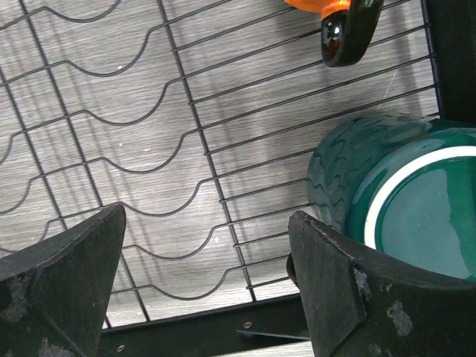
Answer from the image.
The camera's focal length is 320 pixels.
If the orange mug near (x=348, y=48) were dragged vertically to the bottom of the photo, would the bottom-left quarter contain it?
no
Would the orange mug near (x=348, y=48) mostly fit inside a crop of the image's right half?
yes
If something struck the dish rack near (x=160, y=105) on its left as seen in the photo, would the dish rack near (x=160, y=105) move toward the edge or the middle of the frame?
the middle
